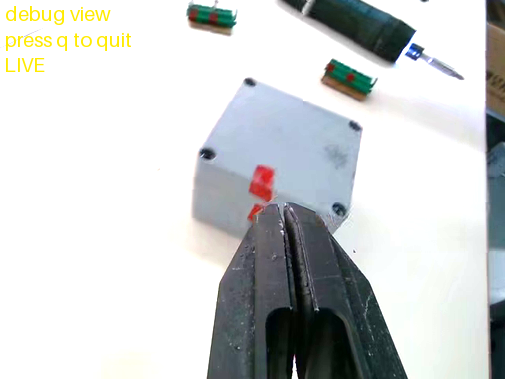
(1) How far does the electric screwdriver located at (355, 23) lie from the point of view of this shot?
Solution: Around 13.1 inches.
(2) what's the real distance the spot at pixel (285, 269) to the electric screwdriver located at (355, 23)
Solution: Around 13.7 inches.
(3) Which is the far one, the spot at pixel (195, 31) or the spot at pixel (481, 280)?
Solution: The spot at pixel (195, 31).
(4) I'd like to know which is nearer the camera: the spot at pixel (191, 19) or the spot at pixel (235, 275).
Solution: The spot at pixel (235, 275).
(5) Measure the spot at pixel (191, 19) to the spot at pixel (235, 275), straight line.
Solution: Around 11.7 inches.
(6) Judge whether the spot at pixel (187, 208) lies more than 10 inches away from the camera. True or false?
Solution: False.
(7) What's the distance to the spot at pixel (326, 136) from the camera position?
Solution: Around 6.9 inches.
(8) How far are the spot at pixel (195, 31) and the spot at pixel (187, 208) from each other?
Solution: Around 7.6 inches.
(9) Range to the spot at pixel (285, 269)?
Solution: Around 2.6 inches.
